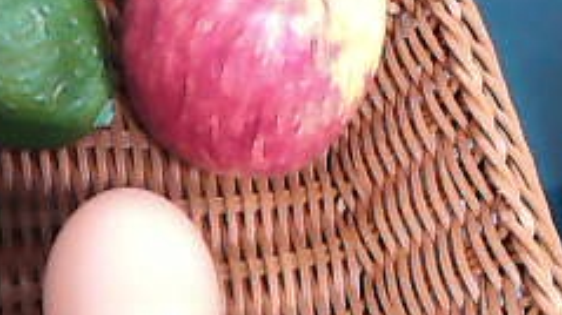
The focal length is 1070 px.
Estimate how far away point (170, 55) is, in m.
0.270
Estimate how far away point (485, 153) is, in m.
0.286
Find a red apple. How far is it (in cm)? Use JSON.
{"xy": [252, 34], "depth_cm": 26.1}
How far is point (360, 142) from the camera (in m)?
0.324
